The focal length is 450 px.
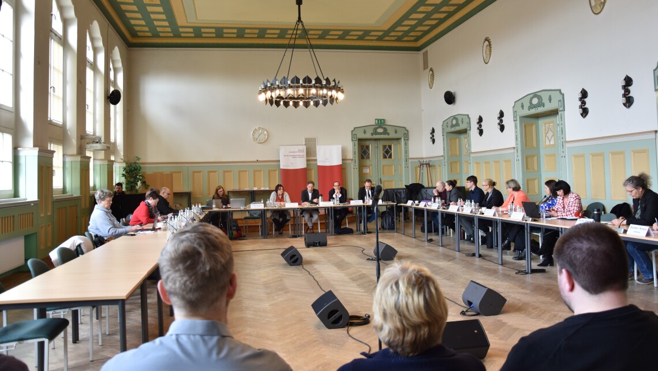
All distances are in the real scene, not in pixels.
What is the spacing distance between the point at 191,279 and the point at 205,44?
12.2 meters

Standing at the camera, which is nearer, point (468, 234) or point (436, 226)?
point (468, 234)

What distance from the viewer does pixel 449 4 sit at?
10.2 metres

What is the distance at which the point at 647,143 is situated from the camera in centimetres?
632

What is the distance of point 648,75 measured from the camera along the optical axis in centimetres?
626

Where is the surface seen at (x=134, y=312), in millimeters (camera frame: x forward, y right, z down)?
(4586, -1972, 1289)

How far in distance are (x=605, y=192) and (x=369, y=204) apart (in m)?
4.50

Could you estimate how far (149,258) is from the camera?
12.4 feet

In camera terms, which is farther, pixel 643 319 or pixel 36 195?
pixel 36 195

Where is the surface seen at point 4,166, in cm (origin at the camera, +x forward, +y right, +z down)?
(612, -438, -26)

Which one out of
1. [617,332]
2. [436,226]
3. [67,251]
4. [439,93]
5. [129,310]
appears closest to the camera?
[617,332]

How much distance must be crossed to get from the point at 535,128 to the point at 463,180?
9.61 ft

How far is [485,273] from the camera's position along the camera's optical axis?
5.87 metres

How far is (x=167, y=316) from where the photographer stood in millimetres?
4562

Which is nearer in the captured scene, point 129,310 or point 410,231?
point 129,310

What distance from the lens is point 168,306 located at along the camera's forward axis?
486 centimetres

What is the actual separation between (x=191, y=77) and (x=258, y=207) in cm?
495

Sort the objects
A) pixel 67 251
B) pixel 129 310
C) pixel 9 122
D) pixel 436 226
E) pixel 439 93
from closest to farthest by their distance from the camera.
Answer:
pixel 67 251, pixel 129 310, pixel 9 122, pixel 436 226, pixel 439 93

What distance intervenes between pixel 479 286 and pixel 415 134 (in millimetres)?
9521

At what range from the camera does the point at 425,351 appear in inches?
54.2

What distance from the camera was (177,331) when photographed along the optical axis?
117 centimetres

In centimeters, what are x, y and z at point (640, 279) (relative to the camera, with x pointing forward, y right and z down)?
(525, 361, 109)

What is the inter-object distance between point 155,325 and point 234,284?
3.33m
